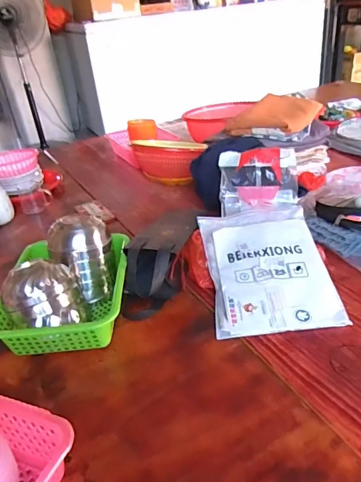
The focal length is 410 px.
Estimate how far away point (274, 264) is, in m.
0.786
